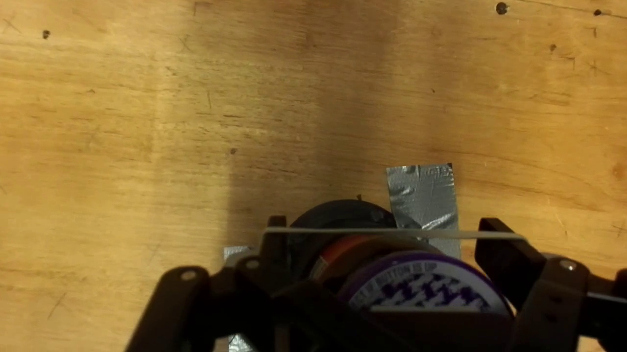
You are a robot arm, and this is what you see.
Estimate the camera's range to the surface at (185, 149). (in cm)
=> Maybe 23.9 cm.
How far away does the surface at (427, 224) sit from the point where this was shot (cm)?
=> It's roughly 25.0 cm from the lens.
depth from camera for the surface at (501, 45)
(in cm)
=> Close to 26.0 cm.
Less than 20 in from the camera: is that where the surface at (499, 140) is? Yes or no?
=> Yes.
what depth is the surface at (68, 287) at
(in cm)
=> It's 23.1 cm away.
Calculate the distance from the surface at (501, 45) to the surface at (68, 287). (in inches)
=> Best guess: 13.3 in.
